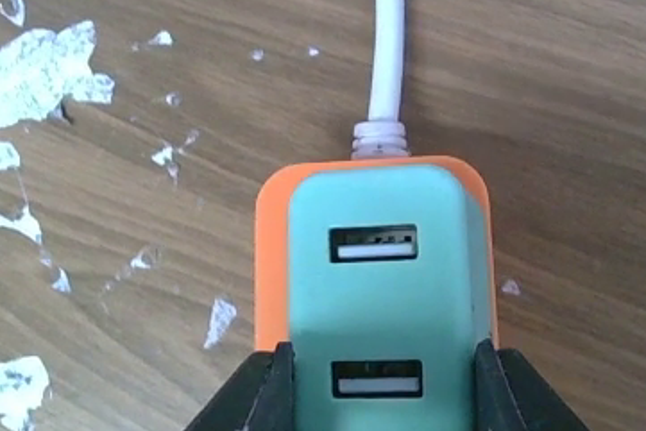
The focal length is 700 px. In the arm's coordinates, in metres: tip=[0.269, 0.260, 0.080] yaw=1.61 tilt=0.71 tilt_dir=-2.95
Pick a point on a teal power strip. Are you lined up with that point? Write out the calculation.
Teal power strip: pixel (389, 283)
Going straight down, the gripper lands at: (385, 391)
Gap right in the image ≈ 0.002 m
Gap up in the image ≈ 0.015 m
Image right, in the arm's axes = (cos(yaw), sin(yaw)) = (cos(1.61), sin(1.61)) = (-0.039, 0.999)
Image up, in the arm's axes = (-sin(yaw), cos(yaw)) = (-0.999, -0.039)
Move = gap right * image right + gap up * image up = 0.002 * (-0.039, 0.999) + 0.015 * (-0.999, -0.039) = (-0.015, 0.001) m
Goal = tip + move = (0.269, 0.260) + (-0.015, 0.001) = (0.254, 0.261) m
Length of the move = sqrt((-0.015)^2 + 0.001^2) = 0.015 m
Lined up (within 0.02 m)? 0.015 < 0.02, so yes
